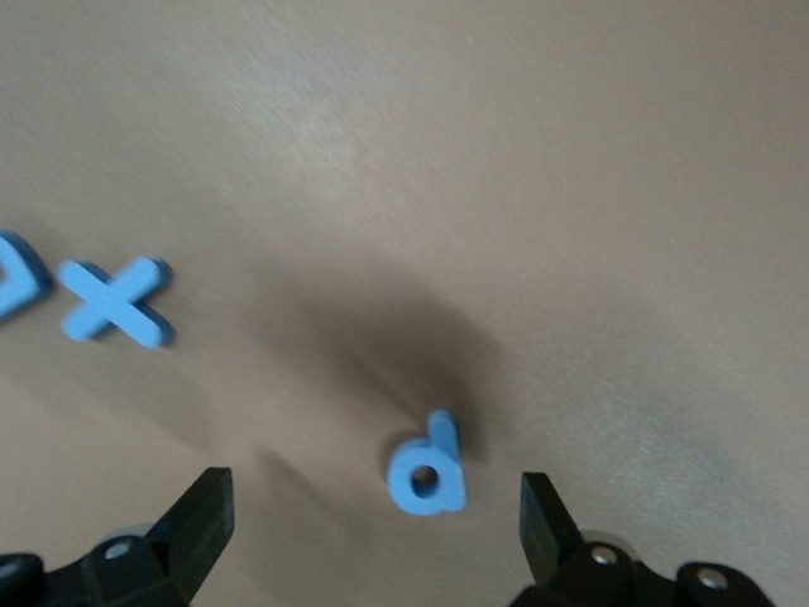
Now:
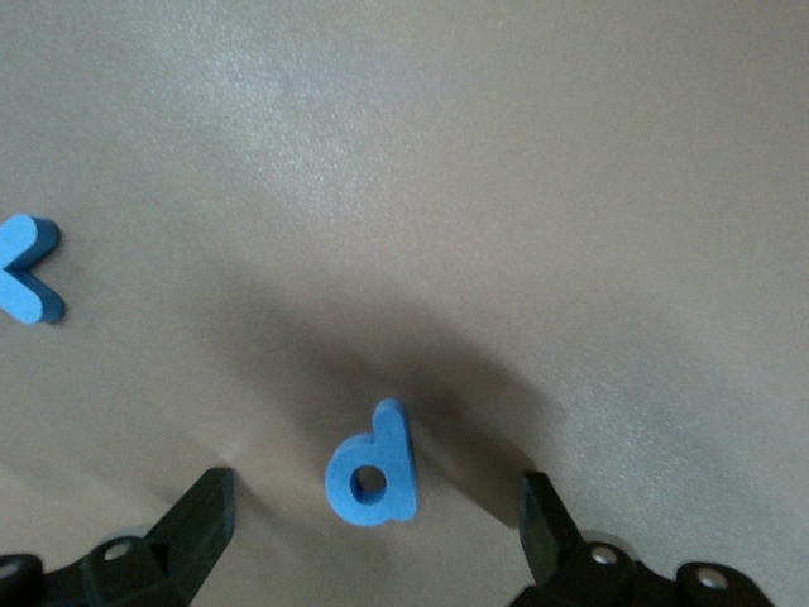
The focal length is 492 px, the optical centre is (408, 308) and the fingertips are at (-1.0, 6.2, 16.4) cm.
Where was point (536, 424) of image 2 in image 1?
[561, 430]
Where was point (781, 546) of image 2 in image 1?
[774, 537]
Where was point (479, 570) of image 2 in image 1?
[513, 556]
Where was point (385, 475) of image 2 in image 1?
[438, 473]
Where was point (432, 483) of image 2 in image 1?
[476, 480]
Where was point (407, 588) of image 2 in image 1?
[453, 568]
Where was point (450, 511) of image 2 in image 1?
[489, 503]
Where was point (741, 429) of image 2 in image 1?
[740, 437]
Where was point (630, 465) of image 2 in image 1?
[644, 467]
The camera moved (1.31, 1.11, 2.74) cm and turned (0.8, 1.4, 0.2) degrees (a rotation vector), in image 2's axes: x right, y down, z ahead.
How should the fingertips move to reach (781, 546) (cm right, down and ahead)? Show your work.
Same point in image 1: (774, 537)
Lens distortion: small
With the camera's turn undone = (774, 537) rotated by (-0.8, -1.4, -0.2) degrees = (759, 540)
Disparity in x = 759 - 781 = -22 px
Pixels from centre = 759 - 408 = 351 px
Depth = (focal length * move right - pixels from centre * move ahead) / disparity = (492 * 1.31 - 351 * 2.74) / (-22) = (644.52 - 961.74) / (-22) = -317.22 / (-22) = 14.4 cm
Right of the camera = (x - centre x) * depth / focal length = (781 - 408) * 14.4 / 492 = 10.9 cm
Down from the camera = (y - centre y) * depth / focal length = (546 - 308) * 14.4 / 492 = 7.0 cm
From the fingertips = (right, down, depth) - fingertips = (10.9, 7.0, 14.4) - (-1.0, 6.2, 16.4) = (11.9, 0.8, -2.0) cm
Would the fingertips close on that exact spot? no
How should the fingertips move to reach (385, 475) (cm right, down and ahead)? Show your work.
Same point in image 1: (438, 473)
Lens distortion: small
With the camera's turn undone = (438, 473) rotated by (-0.8, -1.4, -0.2) degrees = (427, 480)
Disparity in x = 427 - 385 = 42 px
Pixels from centre = 427 - 408 = 19 px
Depth = (focal length * move right - pixels from centre * move ahead) / disparity = (492 * 1.31 - 19 * 2.74) / 42 = (644.52 - 52.06) / 42 = 592.46 / 42 = 14.1 cm
Right of the camera = (x - centre x) * depth / focal length = (385 - 408) * 14.1 / 492 = -0.7 cm
Down from the camera = (y - centre y) * depth / focal length = (475 - 308) * 14.1 / 492 = 4.8 cm
From the fingertips = (right, down, depth) - fingertips = (-0.7, 4.8, 14.1) - (-1.0, 6.2, 16.4) = (0.3, -1.4, -2.3) cm
Would the fingertips close on that exact spot? maybe
